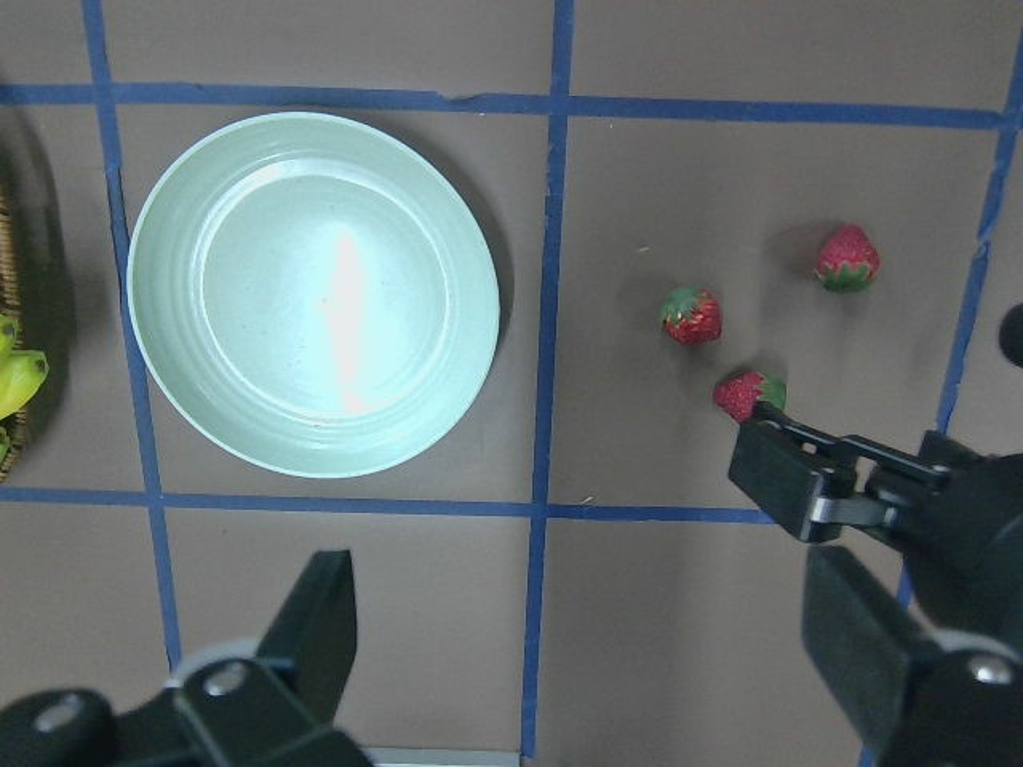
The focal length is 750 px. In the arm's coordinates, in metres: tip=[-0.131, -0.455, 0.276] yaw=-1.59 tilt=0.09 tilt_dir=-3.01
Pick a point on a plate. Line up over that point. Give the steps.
Plate: pixel (314, 307)
Going straight down, the gripper lands at: (548, 306)
Error right in the picture: about -0.131 m
Error up in the picture: about 0.002 m
Picture right, in the arm's axes = (cos(yaw), sin(yaw)) = (cos(-1.59), sin(-1.59)) = (-0.019, -1.000)
Picture up, in the arm's axes = (-sin(yaw), cos(yaw)) = (1.000, -0.019)
Move = error right * picture right + error up * picture up = -0.131 * (-0.019, -1.000) + 0.002 * (1.000, -0.019) = (0.004, 0.131) m
Goal = tip + move = (-0.131, -0.455) + (0.004, 0.131) = (-0.127, -0.324) m
Distance to move = sqrt(0.004^2 + 0.131^2) = 0.131 m
Lined up to begin with (within 0.02 m)? 0.131 >= 0.02, so no
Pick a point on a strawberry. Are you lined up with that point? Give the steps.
Strawberry: pixel (691, 312)
Going straight down, the gripper lands at: (548, 306)
Error right in the picture: about 0.076 m
Error up in the picture: about 0.000 m
Picture right, in the arm's axes = (cos(yaw), sin(yaw)) = (cos(-1.59), sin(-1.59)) = (-0.019, -1.000)
Picture up, in the arm's axes = (-sin(yaw), cos(yaw)) = (1.000, -0.019)
Move = error right * picture right + error up * picture up = 0.076 * (-0.019, -1.000) + 0.000 * (1.000, -0.019) = (-0.001, -0.076) m
Goal = tip + move = (-0.131, -0.455) + (-0.001, -0.076) = (-0.132, -0.531) m
Distance to move = sqrt((-0.001)^2 + (-0.076)^2) = 0.076 m
Lined up (within 0.02 m)? 0.076 >= 0.02, so no
